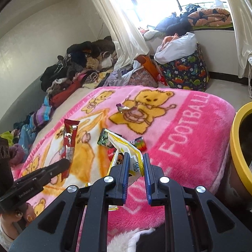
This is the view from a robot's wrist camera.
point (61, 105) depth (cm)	128.9
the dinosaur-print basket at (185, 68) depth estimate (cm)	90.9
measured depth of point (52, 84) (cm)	138.6
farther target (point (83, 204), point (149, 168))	point (149, 168)
